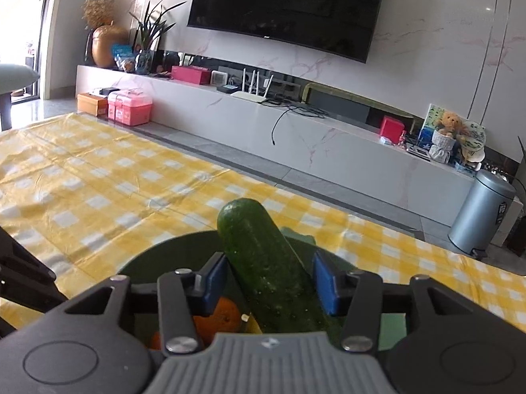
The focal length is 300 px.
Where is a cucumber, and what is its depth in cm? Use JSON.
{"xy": [276, 285], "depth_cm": 11.2}
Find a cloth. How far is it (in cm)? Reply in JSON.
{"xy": [87, 193], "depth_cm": 35.7}
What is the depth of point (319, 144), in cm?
162.4
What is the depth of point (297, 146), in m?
1.665
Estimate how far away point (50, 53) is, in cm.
187.7
